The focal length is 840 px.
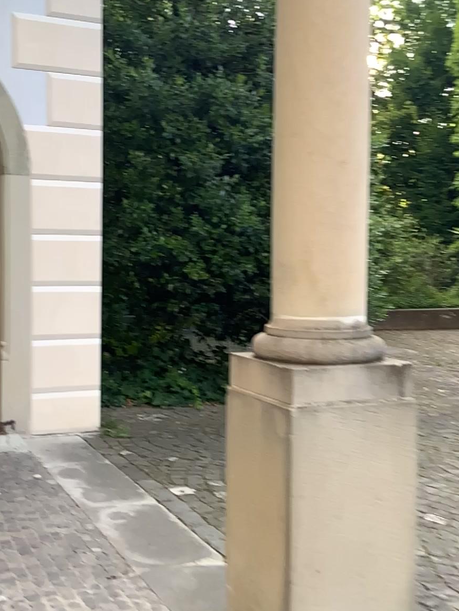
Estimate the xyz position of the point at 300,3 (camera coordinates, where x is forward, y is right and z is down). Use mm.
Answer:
(2399, 204, -870)

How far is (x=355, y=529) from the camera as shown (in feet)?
7.54

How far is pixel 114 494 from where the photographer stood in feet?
14.9

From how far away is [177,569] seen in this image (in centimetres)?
355

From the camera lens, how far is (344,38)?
2293mm

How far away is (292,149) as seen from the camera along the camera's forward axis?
2.37 m

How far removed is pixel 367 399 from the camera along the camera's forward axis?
2297mm

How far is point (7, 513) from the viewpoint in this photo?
4.12 m

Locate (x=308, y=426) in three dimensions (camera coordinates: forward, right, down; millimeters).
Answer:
(2310, 214, 328)

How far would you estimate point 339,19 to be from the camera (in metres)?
2.30

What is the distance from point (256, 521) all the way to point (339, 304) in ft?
2.35

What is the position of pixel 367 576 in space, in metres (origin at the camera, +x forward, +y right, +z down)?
(2.31, 0.37, 0.73)

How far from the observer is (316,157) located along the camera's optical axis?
2.32 m

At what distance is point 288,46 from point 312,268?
0.65 m
